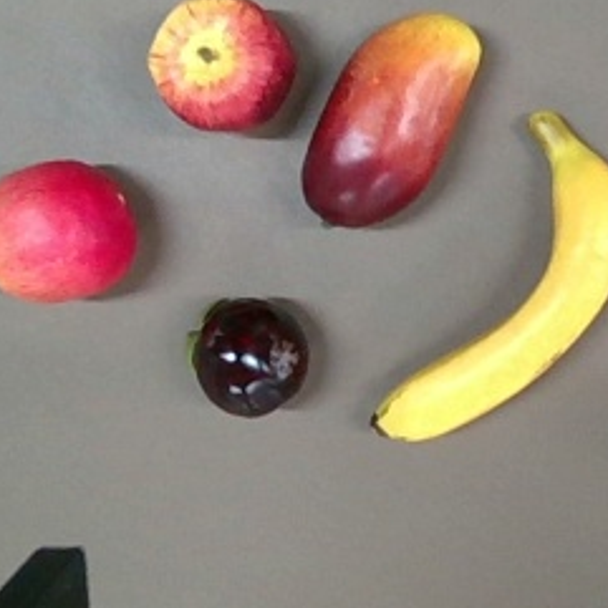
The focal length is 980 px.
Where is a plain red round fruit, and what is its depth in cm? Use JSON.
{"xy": [56, 228], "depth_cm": 48.6}
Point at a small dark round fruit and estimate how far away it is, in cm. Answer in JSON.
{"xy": [245, 349], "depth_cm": 49.4}
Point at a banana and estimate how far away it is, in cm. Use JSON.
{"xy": [488, 372], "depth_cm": 50.2}
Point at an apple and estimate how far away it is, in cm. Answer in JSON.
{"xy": [218, 56], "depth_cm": 47.4}
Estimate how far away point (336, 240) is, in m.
0.54
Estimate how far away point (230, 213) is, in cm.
54.3
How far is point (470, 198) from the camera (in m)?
0.53
